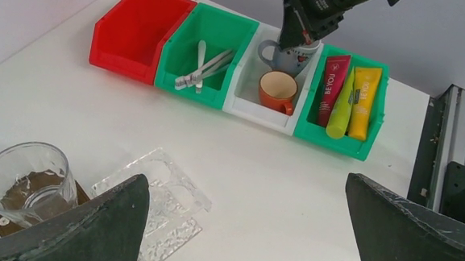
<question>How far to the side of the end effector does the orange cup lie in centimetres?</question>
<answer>Just about 4.5 centimetres right.</answer>
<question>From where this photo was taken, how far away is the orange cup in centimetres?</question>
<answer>The orange cup sits about 57.5 centimetres away.</answer>
